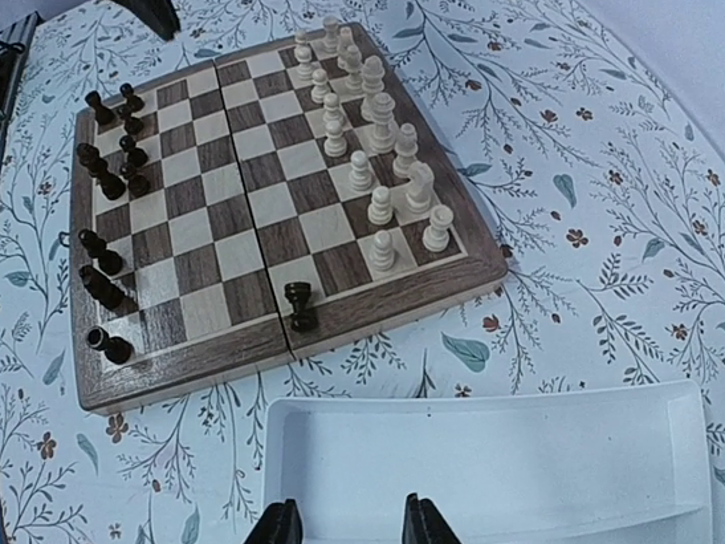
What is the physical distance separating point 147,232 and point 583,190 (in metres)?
0.332

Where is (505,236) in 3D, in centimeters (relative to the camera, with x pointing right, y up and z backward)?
(10.2, 2.5, -31.2)

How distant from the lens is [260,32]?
16.90 inches

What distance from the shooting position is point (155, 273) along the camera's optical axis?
0.905 ft

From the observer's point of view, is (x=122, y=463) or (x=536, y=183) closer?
(x=122, y=463)

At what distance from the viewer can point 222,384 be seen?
26.9 cm

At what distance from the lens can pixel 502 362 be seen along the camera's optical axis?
0.892 feet

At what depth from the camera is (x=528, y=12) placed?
445 millimetres

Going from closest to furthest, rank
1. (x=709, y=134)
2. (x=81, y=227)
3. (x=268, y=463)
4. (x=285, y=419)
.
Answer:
(x=268, y=463)
(x=285, y=419)
(x=81, y=227)
(x=709, y=134)

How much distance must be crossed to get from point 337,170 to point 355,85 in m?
0.086

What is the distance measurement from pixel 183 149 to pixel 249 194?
3.05 inches

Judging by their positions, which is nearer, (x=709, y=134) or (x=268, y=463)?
(x=268, y=463)

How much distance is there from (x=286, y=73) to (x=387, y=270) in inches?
8.02

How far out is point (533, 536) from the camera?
22.2 cm

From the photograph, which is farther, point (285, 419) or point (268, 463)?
point (285, 419)

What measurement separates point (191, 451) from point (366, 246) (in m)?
0.169

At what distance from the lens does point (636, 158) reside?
34.7cm

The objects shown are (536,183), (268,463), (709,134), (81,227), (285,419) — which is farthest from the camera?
(709,134)

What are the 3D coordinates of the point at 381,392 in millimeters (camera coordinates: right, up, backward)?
(11, -72, -266)

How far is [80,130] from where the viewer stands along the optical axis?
34.3 cm

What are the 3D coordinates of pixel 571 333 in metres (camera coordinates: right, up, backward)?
(0.140, -0.040, -0.279)

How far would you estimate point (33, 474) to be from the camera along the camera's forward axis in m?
0.237

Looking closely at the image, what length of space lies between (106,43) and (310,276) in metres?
0.439
